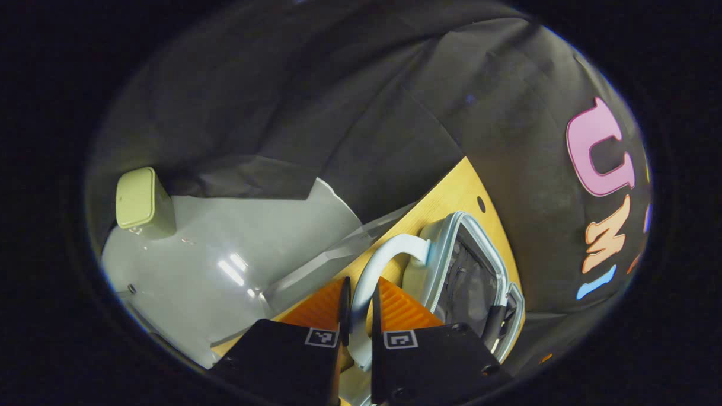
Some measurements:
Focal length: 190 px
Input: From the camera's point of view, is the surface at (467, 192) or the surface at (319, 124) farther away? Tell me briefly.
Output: Looks like the surface at (319, 124).
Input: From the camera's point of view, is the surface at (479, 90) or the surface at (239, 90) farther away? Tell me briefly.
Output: Looks like the surface at (479, 90).
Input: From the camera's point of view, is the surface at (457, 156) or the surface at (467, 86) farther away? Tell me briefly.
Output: Looks like the surface at (457, 156).
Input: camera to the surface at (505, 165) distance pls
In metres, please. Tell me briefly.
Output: I'd estimate 0.462 m.
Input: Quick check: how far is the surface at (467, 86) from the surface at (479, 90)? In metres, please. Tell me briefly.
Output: 0.039 m
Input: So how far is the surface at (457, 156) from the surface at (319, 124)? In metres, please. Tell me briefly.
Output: 0.483 m
